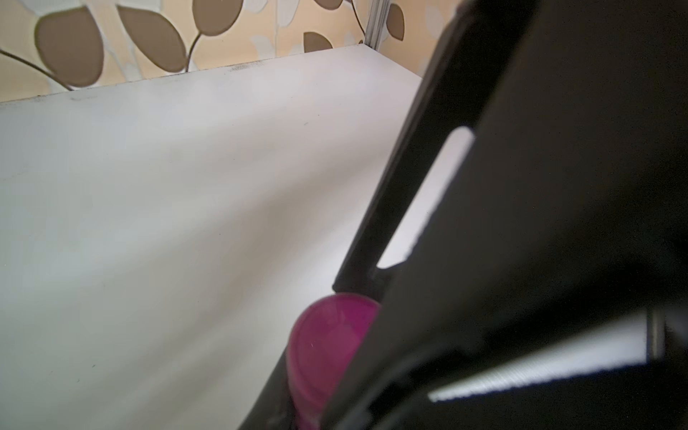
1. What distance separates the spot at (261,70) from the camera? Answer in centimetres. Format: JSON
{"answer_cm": 47.2}
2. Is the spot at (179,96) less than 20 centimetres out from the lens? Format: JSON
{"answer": false}
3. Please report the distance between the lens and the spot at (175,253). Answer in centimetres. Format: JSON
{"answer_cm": 22.7}
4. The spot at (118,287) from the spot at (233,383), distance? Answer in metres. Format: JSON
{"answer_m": 0.125}
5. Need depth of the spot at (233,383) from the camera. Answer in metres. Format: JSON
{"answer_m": 0.178}
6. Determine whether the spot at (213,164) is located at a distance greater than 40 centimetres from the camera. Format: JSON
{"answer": false}
